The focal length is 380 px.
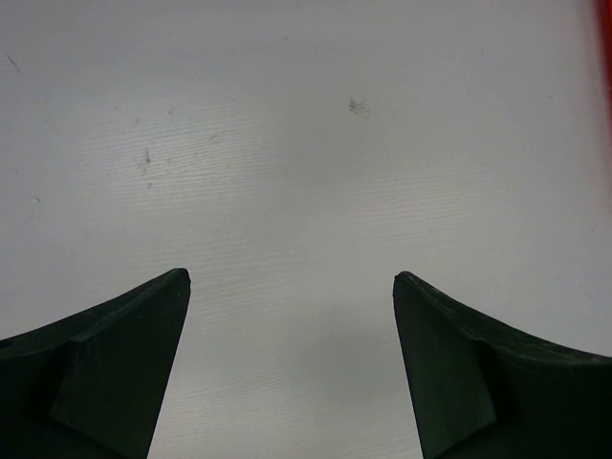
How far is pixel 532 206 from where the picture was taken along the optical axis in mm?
366

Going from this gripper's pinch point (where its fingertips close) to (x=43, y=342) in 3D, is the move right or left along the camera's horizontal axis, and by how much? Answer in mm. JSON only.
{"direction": "left", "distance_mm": 47}

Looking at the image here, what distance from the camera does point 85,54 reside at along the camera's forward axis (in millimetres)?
314

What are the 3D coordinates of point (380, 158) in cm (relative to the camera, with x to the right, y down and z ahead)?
(7.2, -7.1, 34.7)

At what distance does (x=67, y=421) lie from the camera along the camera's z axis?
7.4 cm

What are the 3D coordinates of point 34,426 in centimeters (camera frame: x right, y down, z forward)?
(-4.8, 3.4, 6.7)

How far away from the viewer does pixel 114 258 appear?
0.316 m

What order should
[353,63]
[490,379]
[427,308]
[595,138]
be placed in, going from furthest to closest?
[595,138]
[353,63]
[427,308]
[490,379]

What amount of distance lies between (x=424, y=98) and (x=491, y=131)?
0.075 m

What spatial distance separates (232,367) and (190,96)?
9.49 inches

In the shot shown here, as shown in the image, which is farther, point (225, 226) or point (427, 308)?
point (225, 226)

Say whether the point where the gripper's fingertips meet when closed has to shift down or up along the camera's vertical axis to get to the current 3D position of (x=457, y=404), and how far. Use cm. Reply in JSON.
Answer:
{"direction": "down", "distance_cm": 2.3}

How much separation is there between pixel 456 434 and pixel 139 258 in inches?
11.51

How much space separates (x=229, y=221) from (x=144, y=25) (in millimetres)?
185

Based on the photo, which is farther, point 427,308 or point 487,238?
point 487,238

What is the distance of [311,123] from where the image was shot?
0.338m

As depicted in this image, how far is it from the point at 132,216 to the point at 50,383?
271 millimetres

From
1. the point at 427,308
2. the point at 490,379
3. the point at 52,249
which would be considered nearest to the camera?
the point at 490,379

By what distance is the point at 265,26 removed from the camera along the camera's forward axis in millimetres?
333

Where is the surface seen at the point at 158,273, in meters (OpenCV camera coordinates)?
(-0.124, 0.032, 0.321)

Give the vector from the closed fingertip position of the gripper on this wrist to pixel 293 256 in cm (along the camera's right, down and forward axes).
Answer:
(-0.3, 0.2, 18.6)

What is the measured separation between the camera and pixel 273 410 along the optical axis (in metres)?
0.333

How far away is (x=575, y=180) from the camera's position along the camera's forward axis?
37.2cm

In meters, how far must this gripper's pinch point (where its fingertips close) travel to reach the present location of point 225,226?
0.191

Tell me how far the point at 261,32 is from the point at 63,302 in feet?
0.954

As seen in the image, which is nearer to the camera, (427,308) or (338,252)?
(427,308)

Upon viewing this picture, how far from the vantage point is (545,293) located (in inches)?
14.48
